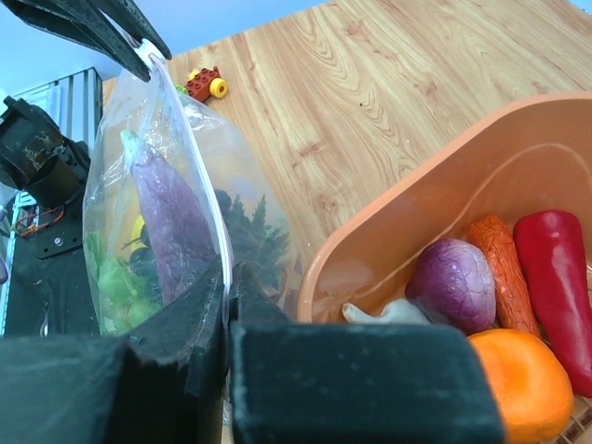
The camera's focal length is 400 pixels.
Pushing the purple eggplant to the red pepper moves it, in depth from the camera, farther
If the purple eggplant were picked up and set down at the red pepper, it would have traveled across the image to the right.
